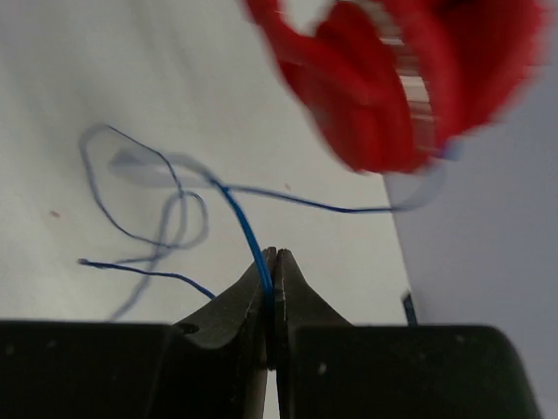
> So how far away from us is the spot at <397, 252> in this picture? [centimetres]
69.0 cm
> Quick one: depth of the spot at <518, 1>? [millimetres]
156 mm
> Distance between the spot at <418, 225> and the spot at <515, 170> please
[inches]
7.1 in
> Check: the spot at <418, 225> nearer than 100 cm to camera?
yep
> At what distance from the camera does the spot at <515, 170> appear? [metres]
0.515 m
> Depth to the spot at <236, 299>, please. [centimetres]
9.2 cm
